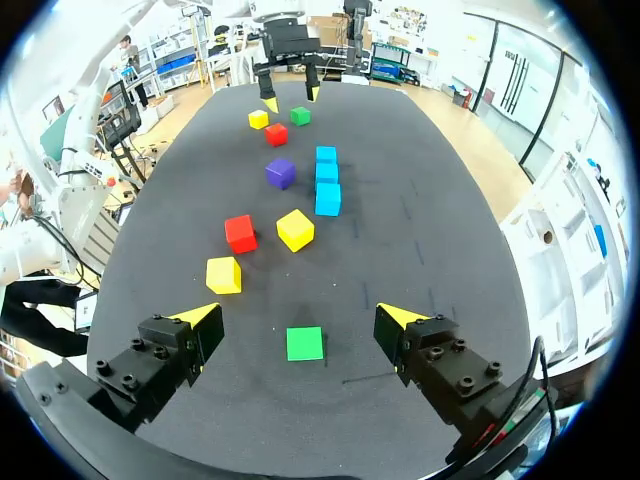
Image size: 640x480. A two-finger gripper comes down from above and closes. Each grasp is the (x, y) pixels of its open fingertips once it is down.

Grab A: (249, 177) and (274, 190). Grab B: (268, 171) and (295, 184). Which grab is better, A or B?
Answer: B

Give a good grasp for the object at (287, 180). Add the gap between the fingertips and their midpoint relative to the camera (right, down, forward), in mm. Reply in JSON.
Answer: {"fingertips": [[253, 178], [310, 180]], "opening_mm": 87, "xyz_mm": [-37, -80, 303]}

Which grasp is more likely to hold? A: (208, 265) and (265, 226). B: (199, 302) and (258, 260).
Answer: B

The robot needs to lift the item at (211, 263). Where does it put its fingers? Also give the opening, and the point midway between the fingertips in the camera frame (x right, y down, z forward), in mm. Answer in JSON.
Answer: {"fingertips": [[209, 300], [245, 259]], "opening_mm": 63, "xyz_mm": [-87, 51, 218]}

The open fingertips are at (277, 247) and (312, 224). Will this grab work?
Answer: Yes

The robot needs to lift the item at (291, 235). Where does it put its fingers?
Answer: [[272, 243], [316, 225]]

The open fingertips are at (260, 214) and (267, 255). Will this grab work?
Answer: No

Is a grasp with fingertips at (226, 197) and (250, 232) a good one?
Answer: No

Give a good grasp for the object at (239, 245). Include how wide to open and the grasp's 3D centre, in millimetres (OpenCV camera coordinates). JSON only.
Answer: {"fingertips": [[222, 244], [263, 232]], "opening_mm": 53, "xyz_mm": [-76, 7, 247]}

